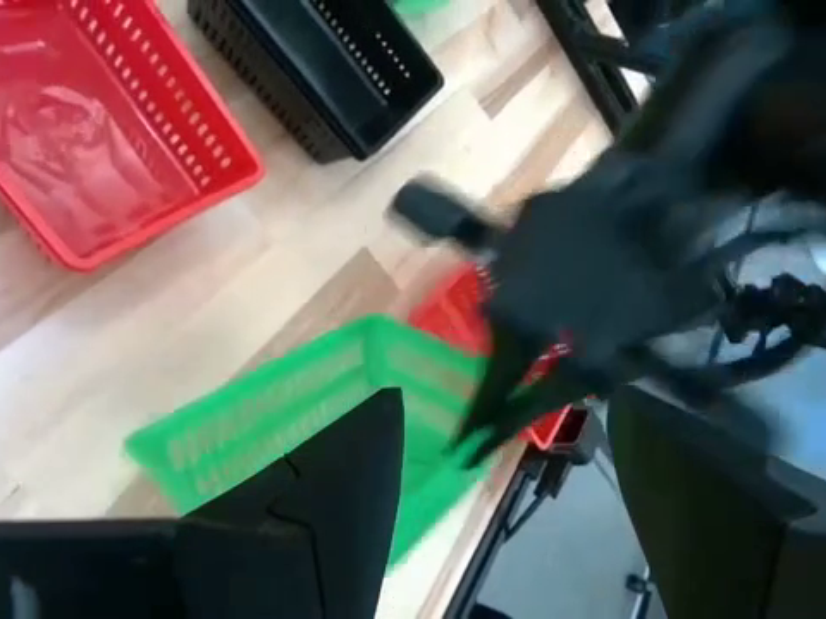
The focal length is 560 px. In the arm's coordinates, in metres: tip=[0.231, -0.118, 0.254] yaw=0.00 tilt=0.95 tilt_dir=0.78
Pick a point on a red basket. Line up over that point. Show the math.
Red basket: at (61, 85)
Going straight down, the gripper lands at: (120, 446)
Gap right in the image ≈ -0.056 m
Gap up in the image ≈ 0.193 m
Image right, in the arm's axes = (cos(yaw), sin(yaw)) = (cos(0.00), sin(0.00)) = (1.000, 0.000)
Image up, in the arm's axes = (-sin(yaw), cos(yaw)) = (0.000, 1.000)
Move = gap right × image right + gap up × image up = -0.056 × (1.000, 0.000) + 0.193 × (0.000, 1.000) = (-0.056, 0.193) m
Target = tip + move = (0.231, -0.118) + (-0.056, 0.193) = (0.175, 0.075) m
Length of the move = √((-0.056)² + 0.193²) = 0.201 m
Already lined up (within 0.02 m)? 0.201 ≥ 0.02, so no
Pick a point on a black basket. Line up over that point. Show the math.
Black basket: at (329, 57)
Going straight down, the gripper lands at: (120, 446)
Gap right in the image ≈ 0.102 m
Gap up in the image ≈ 0.295 m
Image right, in the arm's axes = (cos(yaw), sin(yaw)) = (cos(0.00), sin(0.00)) = (1.000, 0.000)
Image up, in the arm's axes = (-sin(yaw), cos(yaw)) = (0.000, 1.000)
Move = gap right × image right + gap up × image up = 0.102 × (1.000, 0.000) + 0.295 × (0.000, 1.000) = (0.102, 0.295) m
Target = tip + move = (0.231, -0.118) + (0.102, 0.295) = (0.333, 0.177) m
Length of the move = √(0.102² + 0.295²) = 0.312 m
Already lined up (within 0.02 m)? 0.312 ≥ 0.02, so no
